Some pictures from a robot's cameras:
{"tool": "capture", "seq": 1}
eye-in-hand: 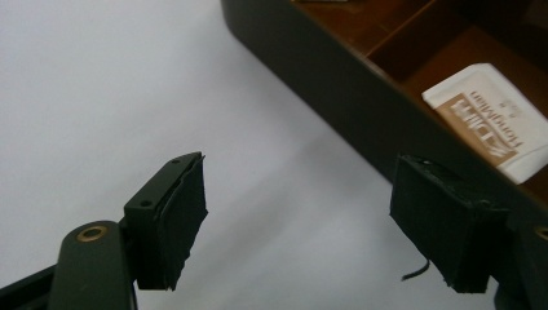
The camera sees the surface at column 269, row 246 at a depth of fourteen centimetres.
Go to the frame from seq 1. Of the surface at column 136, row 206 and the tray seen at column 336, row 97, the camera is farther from the tray seen at column 336, row 97.
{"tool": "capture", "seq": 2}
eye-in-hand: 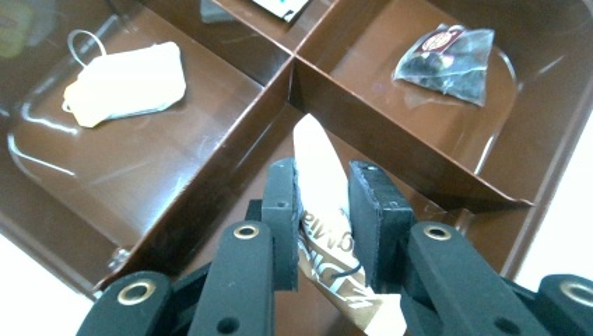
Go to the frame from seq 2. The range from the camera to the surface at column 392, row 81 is twenty centimetres.
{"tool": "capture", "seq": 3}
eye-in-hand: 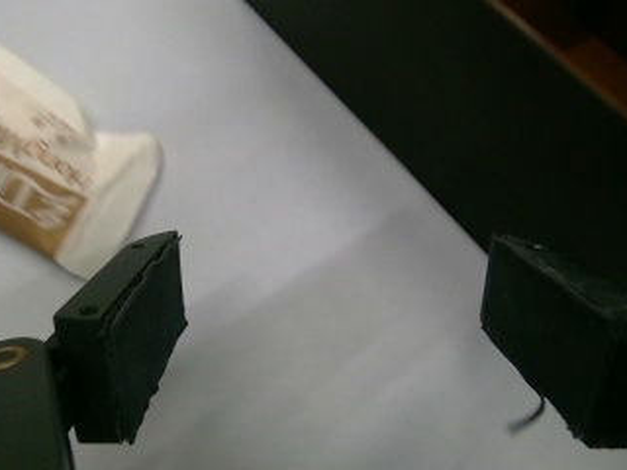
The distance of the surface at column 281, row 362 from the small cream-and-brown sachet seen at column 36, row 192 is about nine centimetres.
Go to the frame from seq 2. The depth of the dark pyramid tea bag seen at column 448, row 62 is eighteen centimetres.
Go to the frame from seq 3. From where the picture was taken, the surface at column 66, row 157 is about thirteen centimetres away.
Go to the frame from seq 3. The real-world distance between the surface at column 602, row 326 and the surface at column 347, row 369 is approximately seven centimetres.
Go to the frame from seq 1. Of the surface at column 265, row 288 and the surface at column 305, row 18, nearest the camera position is the surface at column 305, row 18.
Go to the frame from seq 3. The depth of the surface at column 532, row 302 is eight centimetres.
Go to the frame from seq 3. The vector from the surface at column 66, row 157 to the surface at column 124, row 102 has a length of three centimetres.
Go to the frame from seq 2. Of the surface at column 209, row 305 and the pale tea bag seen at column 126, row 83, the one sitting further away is the pale tea bag seen at column 126, row 83.
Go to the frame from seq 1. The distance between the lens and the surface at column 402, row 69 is seventeen centimetres.
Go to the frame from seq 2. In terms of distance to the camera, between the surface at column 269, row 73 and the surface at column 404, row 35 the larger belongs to the surface at column 404, row 35.
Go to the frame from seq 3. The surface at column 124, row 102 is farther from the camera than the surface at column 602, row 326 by eight centimetres.
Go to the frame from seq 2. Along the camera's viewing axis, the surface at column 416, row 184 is seventeen centimetres out.
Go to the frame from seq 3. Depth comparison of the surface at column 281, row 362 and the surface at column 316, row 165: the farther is the surface at column 316, row 165.
